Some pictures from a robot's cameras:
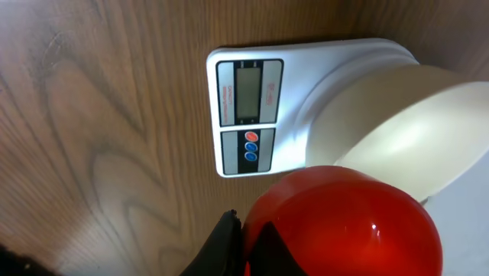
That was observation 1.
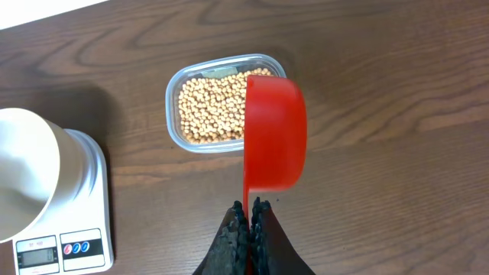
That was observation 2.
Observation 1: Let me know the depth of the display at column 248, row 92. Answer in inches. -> The camera depth at the display at column 248, row 92 is 8.6 inches.
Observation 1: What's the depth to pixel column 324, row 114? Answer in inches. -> Pixel column 324, row 114 lies at roughly 8.3 inches from the camera.
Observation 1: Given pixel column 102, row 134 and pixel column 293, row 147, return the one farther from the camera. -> Ranking pixel column 102, row 134 and pixel column 293, row 147 by depth, the farther comes out as pixel column 293, row 147.
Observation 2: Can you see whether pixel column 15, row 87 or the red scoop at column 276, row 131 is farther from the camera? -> Seen from the camera, of pixel column 15, row 87 and the red scoop at column 276, row 131 the further one is pixel column 15, row 87.
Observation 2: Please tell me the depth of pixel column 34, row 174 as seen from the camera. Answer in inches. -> Measured from the camera, pixel column 34, row 174 is 14.5 inches away.
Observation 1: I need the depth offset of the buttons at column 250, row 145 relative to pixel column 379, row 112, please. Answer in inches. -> Along the optical axis, the buttons at column 250, row 145 are offset behind pixel column 379, row 112 by 3.9 inches.
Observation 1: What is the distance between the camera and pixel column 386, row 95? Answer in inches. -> Looking through the camera, pixel column 386, row 95 is about 6.9 inches away.
